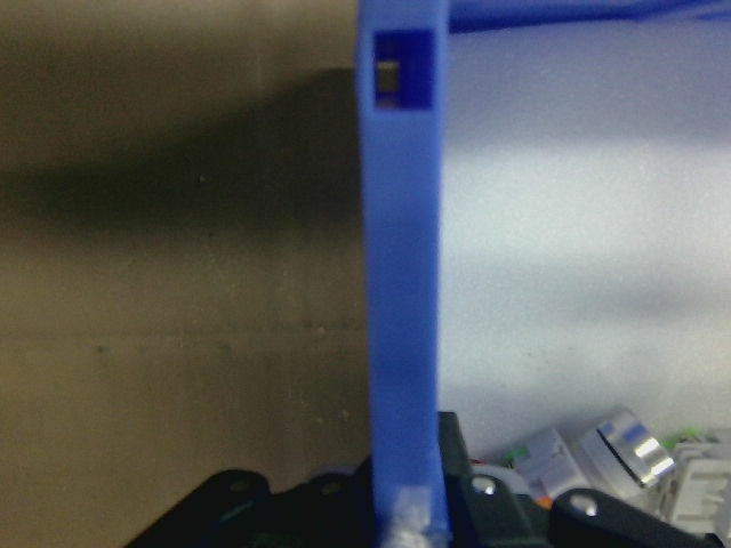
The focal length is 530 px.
Q: How far is the spot at (222, 279) from where the picture was taken?
A: 0.252 m, roughly.
Q: Tell me the distance between the spot at (326, 102) and the spot at (89, 95).
A: It comes to 0.099 m.
Q: How far back from the lens is the spot at (268, 453)?
A: I'd say 0.284 m.
Q: How far is the spot at (522, 274) from where the picture was taken?
A: 0.238 m, roughly.
Q: camera to the spot at (311, 485) distance pls
A: The camera is 0.114 m from the spot at (311, 485).
Q: the depth at the spot at (313, 104)?
A: About 0.231 m from the camera.
Q: How far away does the spot at (326, 102) sit from the point where this was shot?
A: Depth: 0.231 m.
Q: For this image, determine the depth of the spot at (89, 95).
A: Maybe 0.222 m.
